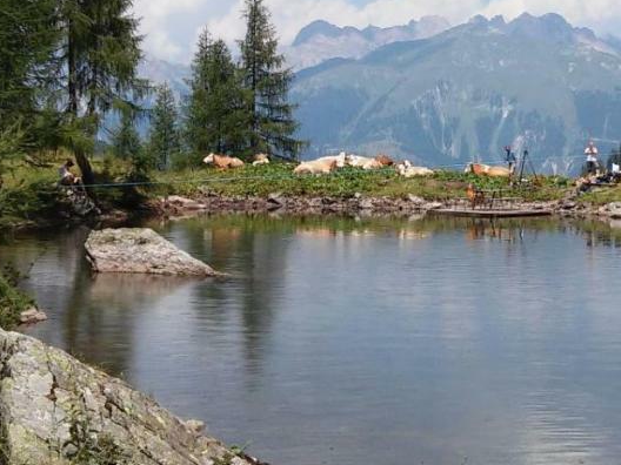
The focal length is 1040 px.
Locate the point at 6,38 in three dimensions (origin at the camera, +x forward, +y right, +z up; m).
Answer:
(44.20, -12.40, 8.05)

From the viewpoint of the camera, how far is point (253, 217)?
59791 mm

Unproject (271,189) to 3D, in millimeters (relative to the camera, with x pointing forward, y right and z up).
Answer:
(66518, -2409, 2743)

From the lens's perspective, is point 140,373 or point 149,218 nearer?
point 140,373

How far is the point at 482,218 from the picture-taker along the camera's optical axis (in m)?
56.6

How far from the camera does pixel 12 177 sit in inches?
832

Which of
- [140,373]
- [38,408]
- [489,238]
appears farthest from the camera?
[489,238]

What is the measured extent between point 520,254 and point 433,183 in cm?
2672

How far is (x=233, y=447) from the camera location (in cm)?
1433

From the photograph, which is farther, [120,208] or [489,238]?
[120,208]

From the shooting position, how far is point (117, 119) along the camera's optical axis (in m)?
58.3

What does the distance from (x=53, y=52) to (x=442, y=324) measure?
29776 millimetres

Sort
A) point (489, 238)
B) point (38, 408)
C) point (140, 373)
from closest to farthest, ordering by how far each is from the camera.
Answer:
point (38, 408) → point (140, 373) → point (489, 238)

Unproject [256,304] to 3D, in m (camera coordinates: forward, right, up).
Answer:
(28.23, -1.37, -1.90)

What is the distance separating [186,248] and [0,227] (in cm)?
2219

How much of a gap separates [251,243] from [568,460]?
102 feet

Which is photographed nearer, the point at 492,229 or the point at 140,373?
the point at 140,373

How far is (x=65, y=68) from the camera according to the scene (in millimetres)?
55356

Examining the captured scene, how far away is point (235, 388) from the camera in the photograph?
1892 cm

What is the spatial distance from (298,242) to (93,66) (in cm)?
1696

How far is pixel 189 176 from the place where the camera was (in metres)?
69.4

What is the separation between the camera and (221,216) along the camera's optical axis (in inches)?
2368

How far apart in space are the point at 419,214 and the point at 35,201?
138 ft
